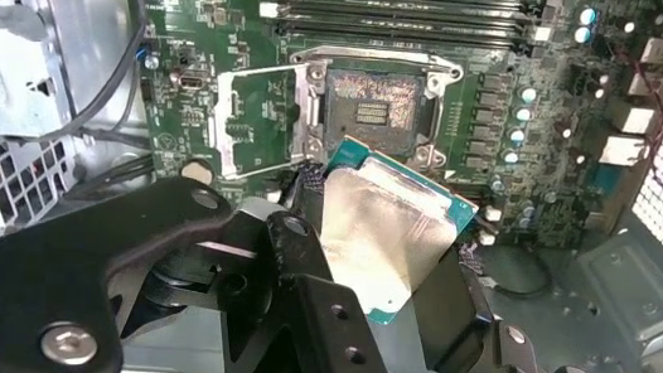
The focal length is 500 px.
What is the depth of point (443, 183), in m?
0.337
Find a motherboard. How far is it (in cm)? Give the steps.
Location: (475, 71)
Opposite edges: (146, 104), (637, 104)
Span in the image = 637 - 146 = 491 px
Real span: about 29.3 cm
Depth = focal length * real span / span in the image = 500 * 29.3 / 491 = 29.8 cm
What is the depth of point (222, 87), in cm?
25.8
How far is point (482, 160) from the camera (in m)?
0.327
